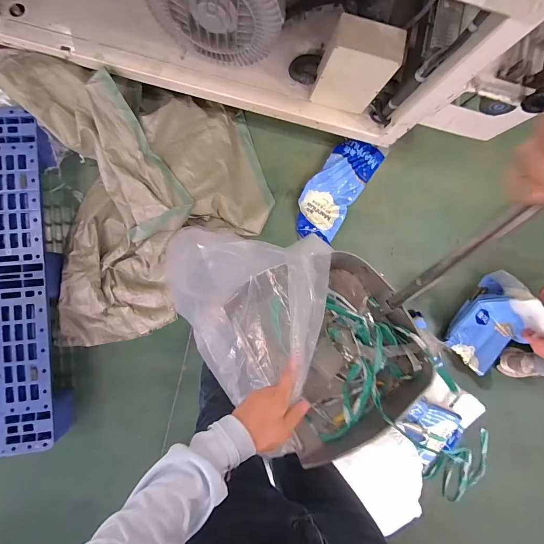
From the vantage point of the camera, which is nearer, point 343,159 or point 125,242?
point 125,242

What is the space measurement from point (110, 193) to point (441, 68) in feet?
3.40

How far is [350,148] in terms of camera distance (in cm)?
123.8

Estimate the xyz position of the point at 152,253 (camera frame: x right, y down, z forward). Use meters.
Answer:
(-0.409, -0.065, 1.082)

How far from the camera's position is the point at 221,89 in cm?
105.1

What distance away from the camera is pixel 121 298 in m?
1.14

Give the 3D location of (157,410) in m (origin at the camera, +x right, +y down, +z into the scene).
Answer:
(-0.421, 0.506, 1.176)

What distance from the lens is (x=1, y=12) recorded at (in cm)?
90.1

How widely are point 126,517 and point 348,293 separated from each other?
0.45 meters

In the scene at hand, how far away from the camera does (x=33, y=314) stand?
3.181ft

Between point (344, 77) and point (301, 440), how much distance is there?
0.93 m

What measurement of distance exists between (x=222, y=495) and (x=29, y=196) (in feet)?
3.46

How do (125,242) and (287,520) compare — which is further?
(125,242)

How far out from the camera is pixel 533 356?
1285mm

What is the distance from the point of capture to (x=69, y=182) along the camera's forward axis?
3.656 feet

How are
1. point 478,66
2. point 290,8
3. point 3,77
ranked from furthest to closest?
point 290,8
point 3,77
point 478,66

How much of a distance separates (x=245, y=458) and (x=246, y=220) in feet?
2.99

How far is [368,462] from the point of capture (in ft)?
3.72

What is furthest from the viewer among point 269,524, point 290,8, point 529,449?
point 529,449

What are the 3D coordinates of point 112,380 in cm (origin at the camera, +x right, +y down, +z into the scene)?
(-58.7, 39.7, 116.2)

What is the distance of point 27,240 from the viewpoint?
3.189 feet

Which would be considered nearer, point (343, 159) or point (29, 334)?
point (29, 334)

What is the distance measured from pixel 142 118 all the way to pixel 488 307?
144.9 cm
